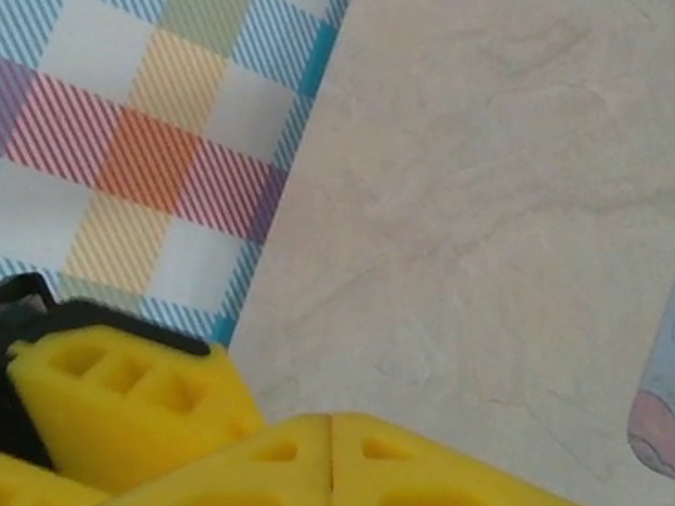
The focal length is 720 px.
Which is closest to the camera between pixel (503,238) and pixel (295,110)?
Measured from the camera, the closer of pixel (503,238) and pixel (295,110) is pixel (503,238).

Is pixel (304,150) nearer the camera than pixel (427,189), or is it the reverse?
Measured from the camera, the closer of pixel (304,150) and pixel (427,189) is pixel (427,189).

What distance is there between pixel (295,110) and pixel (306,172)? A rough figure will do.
The actual distance between pixel (295,110) and pixel (306,172) is close to 5 inches.

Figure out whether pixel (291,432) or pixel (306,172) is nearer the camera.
Pixel (306,172) and pixel (291,432) differ in depth, and the closer of them is pixel (291,432).

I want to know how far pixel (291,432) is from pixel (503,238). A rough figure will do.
The estimated distance from pixel (503,238) to pixel (291,432) is 15 inches.

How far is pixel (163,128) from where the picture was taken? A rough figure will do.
Pixel (163,128) has a depth from the camera of 28 inches.

